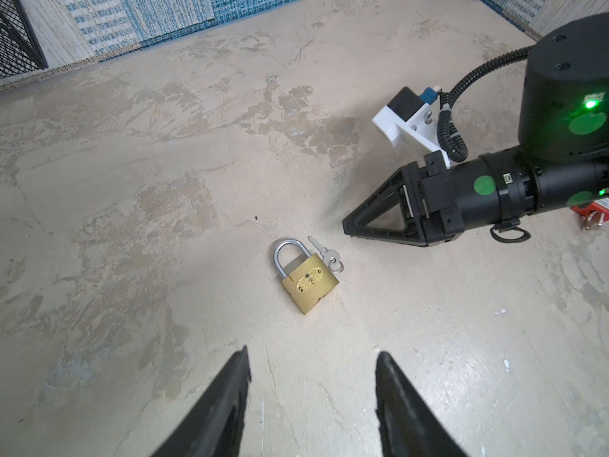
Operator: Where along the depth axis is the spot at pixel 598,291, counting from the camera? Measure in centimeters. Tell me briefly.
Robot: 29.9 cm.
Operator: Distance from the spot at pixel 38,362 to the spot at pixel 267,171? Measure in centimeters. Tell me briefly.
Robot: Estimated: 27.4 cm.
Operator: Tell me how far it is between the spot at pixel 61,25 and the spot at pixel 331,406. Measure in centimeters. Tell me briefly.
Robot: Roughly 55.4 cm in a straight line.
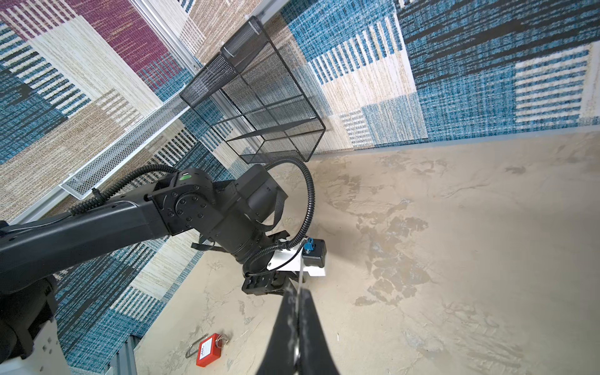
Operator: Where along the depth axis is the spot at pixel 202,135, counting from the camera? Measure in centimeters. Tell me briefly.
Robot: 78.5 cm.
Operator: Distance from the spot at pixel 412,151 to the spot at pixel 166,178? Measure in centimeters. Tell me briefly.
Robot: Estimated: 48.1 cm.
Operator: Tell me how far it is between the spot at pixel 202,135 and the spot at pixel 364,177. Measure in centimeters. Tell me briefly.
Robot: Roughly 60.1 cm in a straight line.
